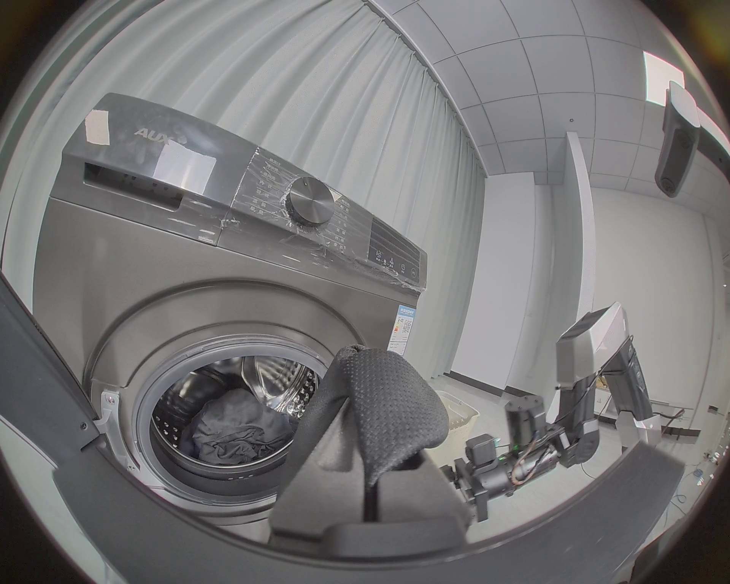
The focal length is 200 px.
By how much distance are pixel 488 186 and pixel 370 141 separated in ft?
7.87

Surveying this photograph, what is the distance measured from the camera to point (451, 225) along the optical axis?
5.523 ft

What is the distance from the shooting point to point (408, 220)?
1236mm

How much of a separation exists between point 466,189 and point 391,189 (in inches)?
54.38

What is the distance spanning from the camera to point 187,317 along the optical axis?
6.40 inches

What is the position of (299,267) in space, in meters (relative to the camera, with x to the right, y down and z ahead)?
(-0.078, -0.028, 0.229)

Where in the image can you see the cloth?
(381, 404)

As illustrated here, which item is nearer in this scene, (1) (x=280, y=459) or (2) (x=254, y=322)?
(2) (x=254, y=322)

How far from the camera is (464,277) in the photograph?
204.9cm

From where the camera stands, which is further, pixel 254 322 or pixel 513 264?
pixel 513 264

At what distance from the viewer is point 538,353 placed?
175.7 centimetres

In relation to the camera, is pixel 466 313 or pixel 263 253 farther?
pixel 466 313

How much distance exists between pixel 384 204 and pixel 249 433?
115.6 cm

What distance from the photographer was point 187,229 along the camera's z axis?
0.467ft

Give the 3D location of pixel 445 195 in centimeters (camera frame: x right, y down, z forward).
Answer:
(70.2, -83.4, 155.5)

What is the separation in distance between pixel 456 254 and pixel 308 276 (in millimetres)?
1903

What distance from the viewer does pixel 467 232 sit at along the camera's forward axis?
6.537ft

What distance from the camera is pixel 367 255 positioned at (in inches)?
11.43
